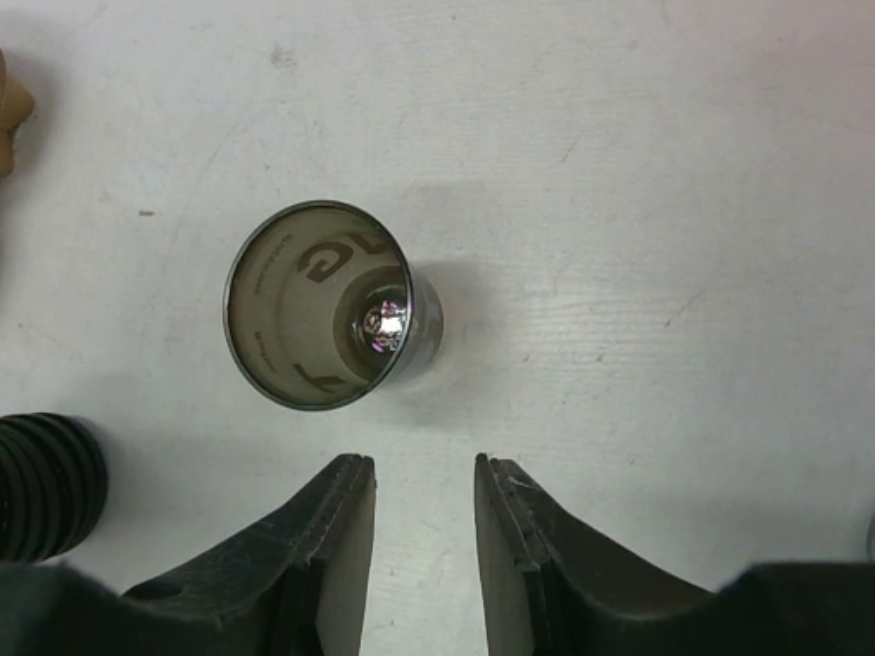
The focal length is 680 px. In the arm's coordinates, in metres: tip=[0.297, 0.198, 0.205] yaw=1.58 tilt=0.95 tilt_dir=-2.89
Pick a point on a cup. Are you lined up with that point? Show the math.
Cup: at (332, 318)
Spot straight below the gripper: (546, 407)
Offset right in the image ~ -0.113 m
Offset up in the image ~ 0.046 m
Image right, in the arm's axes = (cos(yaw), sin(yaw)) = (cos(1.58), sin(1.58)) = (-0.009, 1.000)
Image up, in the arm's axes = (-sin(yaw), cos(yaw)) = (-1.000, -0.009)
Move = offset right * image right + offset up * image up = -0.113 * (-0.009, 1.000) + 0.046 * (-1.000, -0.009) = (-0.045, -0.113) m
Goal = tip + move = (0.297, 0.198) + (-0.045, -0.113) = (0.252, 0.085) m
Distance to move = sqrt((-0.045)**2 + (-0.113)**2) = 0.122 m
Lined up (within 0.02 m)? 0.122 >= 0.02, so no
